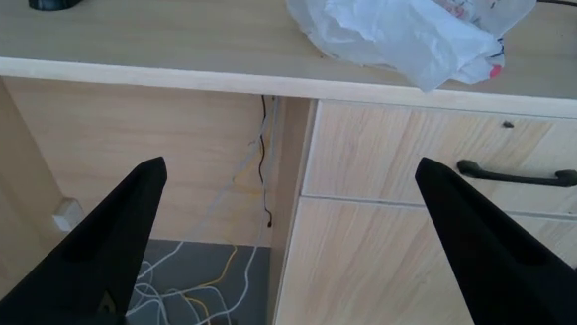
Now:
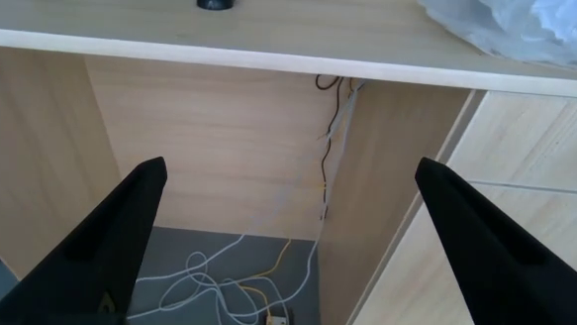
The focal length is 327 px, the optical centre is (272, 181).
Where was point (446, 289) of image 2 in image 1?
[355, 306]
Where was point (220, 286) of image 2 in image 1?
[162, 298]
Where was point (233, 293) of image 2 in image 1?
[175, 305]
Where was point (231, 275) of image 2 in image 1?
[176, 286]
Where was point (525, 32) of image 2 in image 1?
[329, 31]
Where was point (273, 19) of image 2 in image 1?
[108, 22]
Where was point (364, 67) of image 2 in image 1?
[167, 76]
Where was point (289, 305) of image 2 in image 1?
[233, 316]
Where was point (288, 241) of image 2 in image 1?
[234, 247]
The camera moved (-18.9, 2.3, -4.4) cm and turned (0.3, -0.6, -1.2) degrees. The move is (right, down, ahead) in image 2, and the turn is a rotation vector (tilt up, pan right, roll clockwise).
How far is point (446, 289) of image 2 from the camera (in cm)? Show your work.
Same point in image 1: (355, 306)
Lens distortion: small
With the camera's turn undone = (355, 306) rotated by (-0.3, 0.6, 1.2) degrees = (356, 310)
Disparity in x = 356 - 446 = -90 px
Pixels from centre = 356 - 272 = 84 px
Depth = (focal length * move right - pixels from centre * move ahead) / disparity = (327 * (-18.9) - 84 * (-4.4)) / (-90) = (-6180.3 - (-369.6)) / (-90) = -5810.7 / (-90) = 64.6 cm
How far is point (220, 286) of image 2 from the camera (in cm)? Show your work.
Same point in image 1: (162, 298)
Lens distortion: small
With the camera's turn undone = (162, 298) rotated by (-0.3, 0.6, 1.2) degrees = (163, 297)
Disparity in x = 163 - 220 = -57 px
Pixels from centre = 163 - 272 = -109 px
Depth = (focal length * move right - pixels from centre * move ahead) / disparity = (327 * (-18.9) - (-109) * (-4.4)) / (-57) = (-6180.3 - 479.6) / (-57) = -6659.9 / (-57) = 116.8 cm
